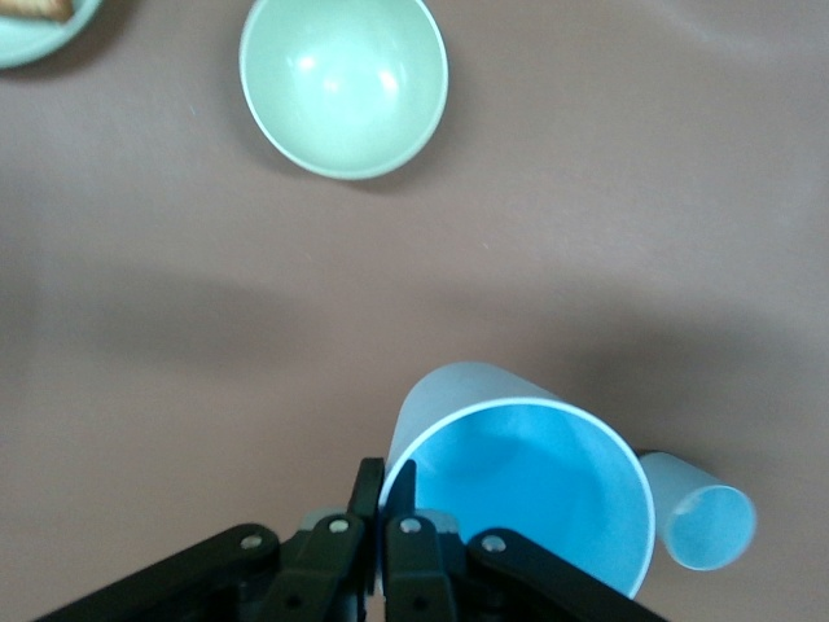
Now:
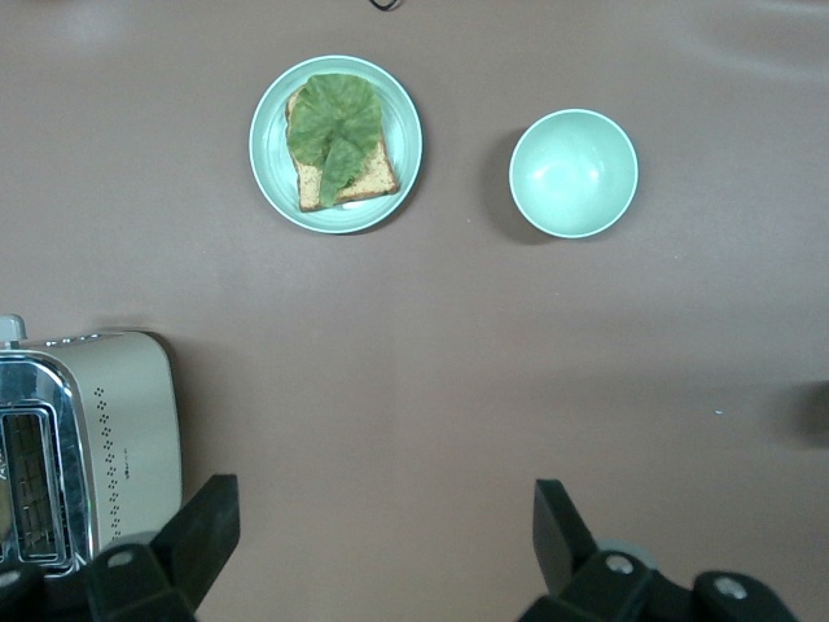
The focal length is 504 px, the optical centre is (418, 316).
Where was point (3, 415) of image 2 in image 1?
out of view
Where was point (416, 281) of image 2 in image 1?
[90, 184]
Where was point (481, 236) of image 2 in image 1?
[208, 139]
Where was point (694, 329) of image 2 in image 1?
[486, 349]
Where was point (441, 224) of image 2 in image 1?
[146, 103]
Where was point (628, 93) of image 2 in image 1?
out of view
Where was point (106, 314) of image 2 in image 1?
out of view
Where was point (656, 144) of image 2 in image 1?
[495, 75]
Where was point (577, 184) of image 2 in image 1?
[367, 99]
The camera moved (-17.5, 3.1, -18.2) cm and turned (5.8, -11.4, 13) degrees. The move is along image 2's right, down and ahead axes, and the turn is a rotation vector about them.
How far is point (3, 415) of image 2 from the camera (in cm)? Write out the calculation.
In image 1: out of view, so can't triangulate
Depth ≈ 45.1 cm
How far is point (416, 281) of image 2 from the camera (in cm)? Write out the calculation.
In image 1: (90, 184)
Lens distortion: small
Corrected for the turn = (90, 184) rotated by (-5.8, 11.4, -13) degrees = (208, 305)
Disparity in x = 208 - 416 = -208 px
Pixels from centre = 208 - 418 = -210 px
Depth = (focal length * move right - pixels from centre * move ahead) / disparity = (504 * (-17.5) - (-210) * (-18.2)) / (-208) = (-8820 - 3822) / (-208) = -12642 / (-208) = 60.8 cm
